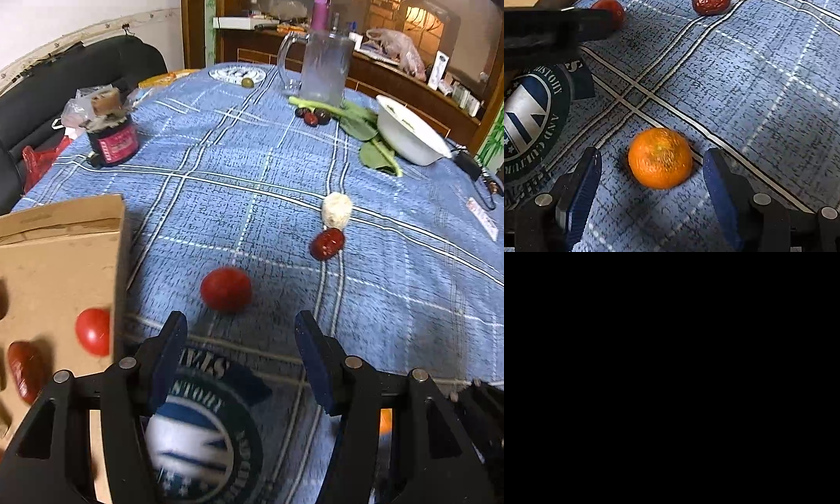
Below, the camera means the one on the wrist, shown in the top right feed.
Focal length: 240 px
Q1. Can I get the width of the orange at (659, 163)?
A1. 3.2 centimetres

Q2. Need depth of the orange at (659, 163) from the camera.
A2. 11.1 centimetres

